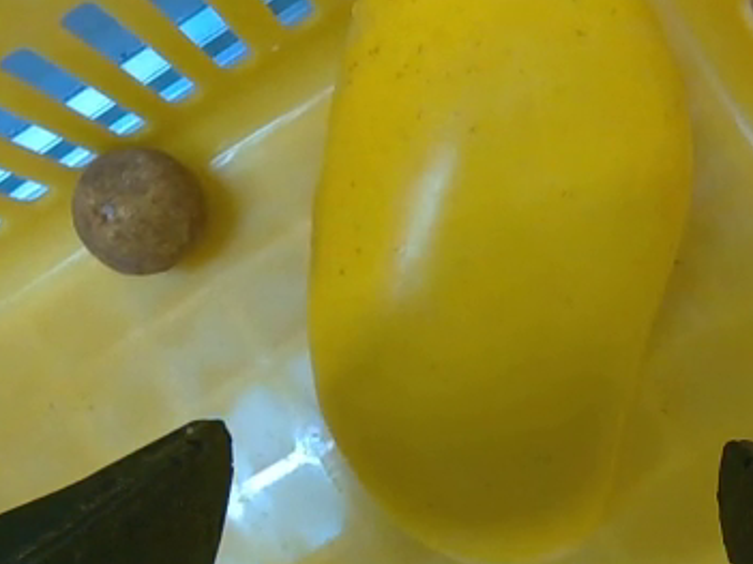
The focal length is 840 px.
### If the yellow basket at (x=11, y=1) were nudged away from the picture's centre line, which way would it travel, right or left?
left

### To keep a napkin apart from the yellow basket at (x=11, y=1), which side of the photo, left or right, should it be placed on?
right

